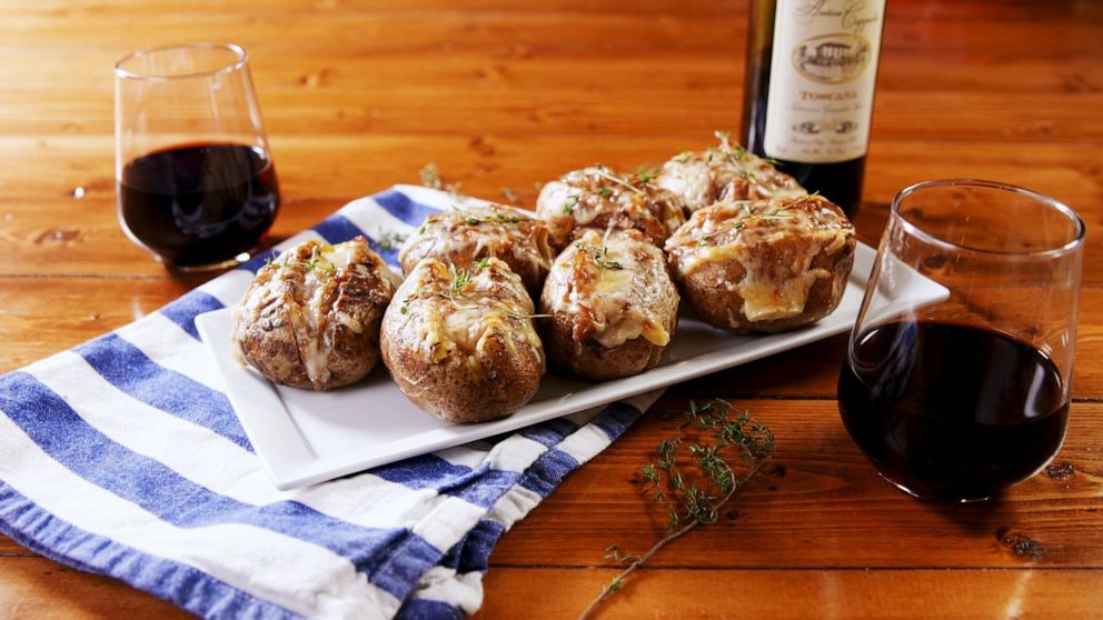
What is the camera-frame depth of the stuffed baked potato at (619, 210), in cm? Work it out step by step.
Edge pixels: (535, 212), (683, 209)
Real span parallel to the image plane: about 7.7 cm
Apparent span = sqrt((683 - 535)^2 + (212 - 209)^2) = 148 px
Focal length: about 1740 px
Depth = focal length * real span / apparent span = 1740 * 7.7 / 148 = 90.5 cm
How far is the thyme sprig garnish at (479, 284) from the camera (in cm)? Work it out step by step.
Edge pixels: (389, 308), (550, 315)
Real span parallel to the image plane: about 7.5 cm
Apparent span = sqrt((550 - 389)^2 + (315 - 308)^2) = 161 px
Depth = focal length * real span / apparent span = 1740 * 7.5 / 161 = 81.1 cm
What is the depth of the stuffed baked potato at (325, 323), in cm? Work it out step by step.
Edge pixels: (239, 304), (389, 304)
Real span parallel to the image plane: about 7.2 cm
Apparent span = 389 - 239 = 150 px
Depth = focal length * real span / apparent span = 1740 * 7.2 / 150 = 83.5 cm
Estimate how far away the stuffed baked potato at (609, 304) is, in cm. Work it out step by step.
Edge pixels: (609, 230), (609, 380)
Real span parallel to the image plane: about 7.1 cm
Apparent span = 380 - 230 = 150 px
Depth = focal length * real span / apparent span = 1740 * 7.1 / 150 = 82.4 cm
